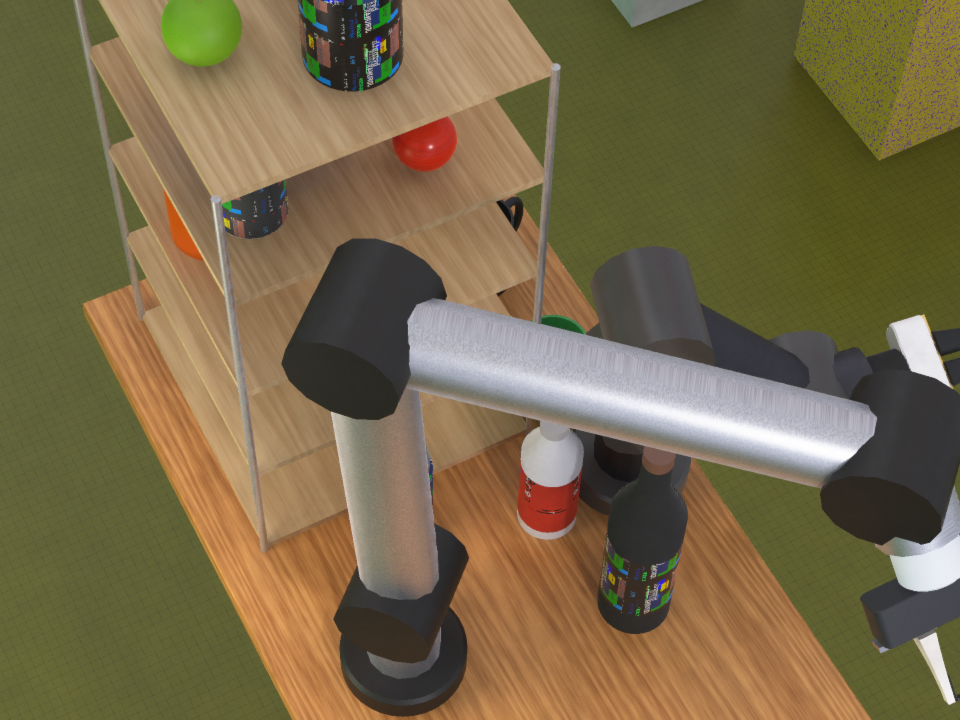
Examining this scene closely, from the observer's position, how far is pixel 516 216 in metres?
2.378

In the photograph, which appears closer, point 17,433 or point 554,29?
point 17,433

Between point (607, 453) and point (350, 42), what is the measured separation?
64.2 cm

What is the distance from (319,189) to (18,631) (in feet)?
4.707

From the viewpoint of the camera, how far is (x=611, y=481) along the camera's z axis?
7.229 ft

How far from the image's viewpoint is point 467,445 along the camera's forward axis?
225.5 centimetres

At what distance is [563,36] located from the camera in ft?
12.397

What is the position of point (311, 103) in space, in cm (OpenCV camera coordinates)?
(-14.3, -21.7, 175.4)

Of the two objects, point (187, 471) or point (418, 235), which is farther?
point (187, 471)

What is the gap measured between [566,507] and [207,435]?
406mm

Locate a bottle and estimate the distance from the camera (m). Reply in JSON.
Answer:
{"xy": [549, 481], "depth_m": 2.102}

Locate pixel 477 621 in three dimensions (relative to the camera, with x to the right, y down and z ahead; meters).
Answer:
(-0.003, 0.271, 2.147)

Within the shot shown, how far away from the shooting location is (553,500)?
84.01 inches

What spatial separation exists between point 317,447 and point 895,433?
2.182ft

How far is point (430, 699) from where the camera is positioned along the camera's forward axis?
206.4cm

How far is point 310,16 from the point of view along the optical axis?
1.697m

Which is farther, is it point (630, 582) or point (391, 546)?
point (630, 582)

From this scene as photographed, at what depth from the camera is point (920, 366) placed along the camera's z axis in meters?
2.127
